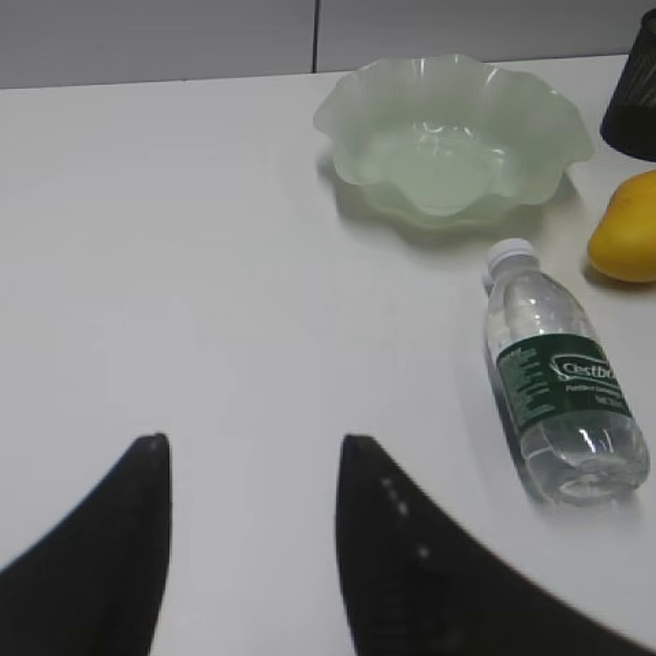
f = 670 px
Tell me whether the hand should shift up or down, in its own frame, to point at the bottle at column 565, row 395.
down
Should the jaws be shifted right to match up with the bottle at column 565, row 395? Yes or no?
yes
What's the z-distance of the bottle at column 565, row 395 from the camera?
36.1 cm
